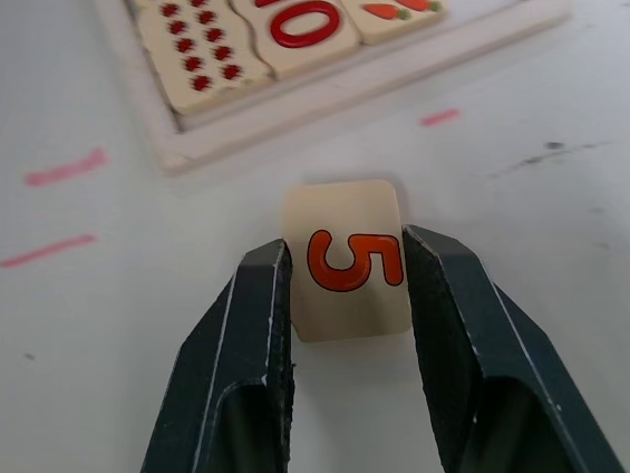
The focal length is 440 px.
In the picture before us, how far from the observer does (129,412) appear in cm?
9.4

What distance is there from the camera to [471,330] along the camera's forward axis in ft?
0.215

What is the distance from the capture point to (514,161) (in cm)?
11.5

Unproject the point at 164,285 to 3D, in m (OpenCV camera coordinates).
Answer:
(-0.036, 0.012, 0.103)

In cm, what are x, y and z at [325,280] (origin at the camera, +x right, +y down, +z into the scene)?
(0.2, 1.0, 9.8)

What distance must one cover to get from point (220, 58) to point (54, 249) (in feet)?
0.216

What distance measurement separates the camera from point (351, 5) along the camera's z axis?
12.4cm

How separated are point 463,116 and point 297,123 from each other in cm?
4.5

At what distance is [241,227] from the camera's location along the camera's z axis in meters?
0.108

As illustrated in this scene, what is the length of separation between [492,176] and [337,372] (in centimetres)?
6.3

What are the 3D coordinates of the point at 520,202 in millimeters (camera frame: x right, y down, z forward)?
(52, -9, 111)

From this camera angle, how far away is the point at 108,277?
0.103 metres

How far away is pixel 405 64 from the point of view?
0.122m

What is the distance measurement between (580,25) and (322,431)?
135 mm

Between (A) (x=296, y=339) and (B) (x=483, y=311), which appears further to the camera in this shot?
(A) (x=296, y=339)

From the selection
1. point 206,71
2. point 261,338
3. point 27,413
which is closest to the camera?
point 261,338

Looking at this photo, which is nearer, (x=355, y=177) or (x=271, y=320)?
(x=271, y=320)

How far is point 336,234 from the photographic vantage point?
3.95 inches

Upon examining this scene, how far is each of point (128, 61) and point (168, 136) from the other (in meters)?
0.028

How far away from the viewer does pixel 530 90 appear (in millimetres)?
121

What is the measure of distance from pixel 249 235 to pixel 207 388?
0.171ft

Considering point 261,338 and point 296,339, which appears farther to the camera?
point 296,339

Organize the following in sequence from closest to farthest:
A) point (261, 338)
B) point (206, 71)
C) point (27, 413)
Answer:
point (261, 338)
point (27, 413)
point (206, 71)
